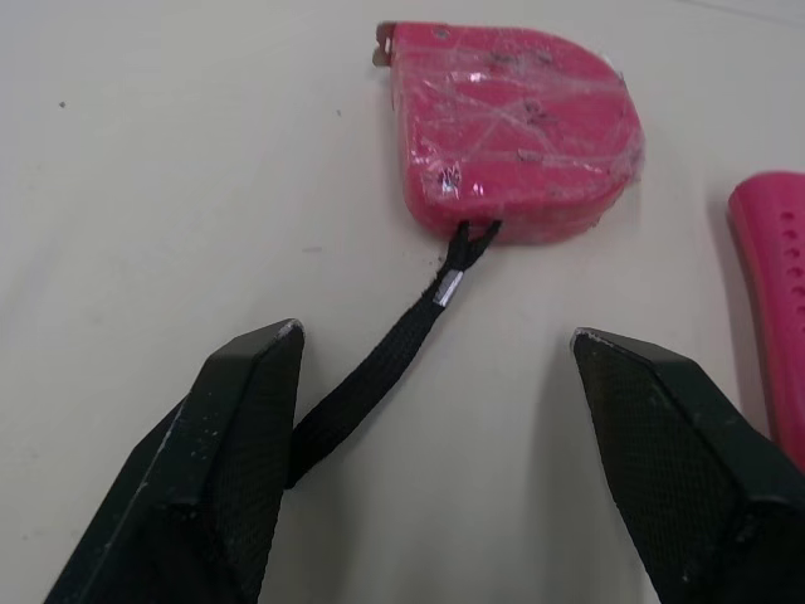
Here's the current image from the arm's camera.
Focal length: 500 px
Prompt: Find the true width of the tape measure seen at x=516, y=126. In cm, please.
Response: 5.6 cm

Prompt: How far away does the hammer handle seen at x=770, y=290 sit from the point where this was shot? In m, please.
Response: 0.102 m

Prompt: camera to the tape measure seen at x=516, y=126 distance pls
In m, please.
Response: 0.108 m

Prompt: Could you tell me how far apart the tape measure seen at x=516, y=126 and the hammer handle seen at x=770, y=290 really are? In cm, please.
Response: 6.4 cm

